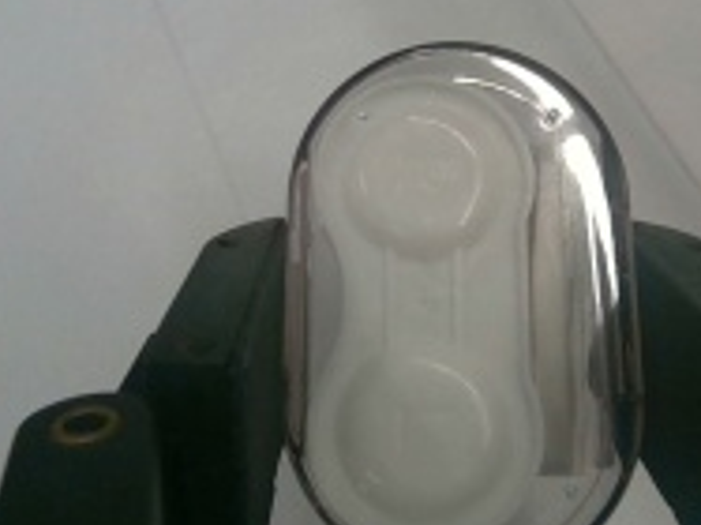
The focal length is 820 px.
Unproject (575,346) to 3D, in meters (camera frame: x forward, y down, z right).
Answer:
(0.087, 0.009, 0.024)

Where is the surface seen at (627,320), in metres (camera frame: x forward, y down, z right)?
(0.089, 0.006, 0.031)

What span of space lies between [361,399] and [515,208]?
2.6 cm

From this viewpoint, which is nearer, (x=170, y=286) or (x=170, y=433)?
(x=170, y=433)

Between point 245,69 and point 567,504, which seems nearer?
point 567,504

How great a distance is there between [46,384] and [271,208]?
0.189 feet

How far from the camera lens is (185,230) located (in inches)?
6.93

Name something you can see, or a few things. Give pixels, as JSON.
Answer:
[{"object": "clear oval case", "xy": [459, 309]}]

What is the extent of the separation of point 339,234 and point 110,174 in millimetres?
110

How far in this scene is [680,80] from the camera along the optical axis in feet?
0.610

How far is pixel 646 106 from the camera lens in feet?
0.601

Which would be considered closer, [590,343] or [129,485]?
[129,485]

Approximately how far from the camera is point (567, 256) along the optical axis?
0.088 metres

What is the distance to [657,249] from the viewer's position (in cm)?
9.0

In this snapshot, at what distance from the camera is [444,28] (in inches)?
7.69

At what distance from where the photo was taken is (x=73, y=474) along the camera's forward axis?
6.3 cm

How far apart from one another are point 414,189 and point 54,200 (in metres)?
0.119

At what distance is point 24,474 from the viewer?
0.206ft
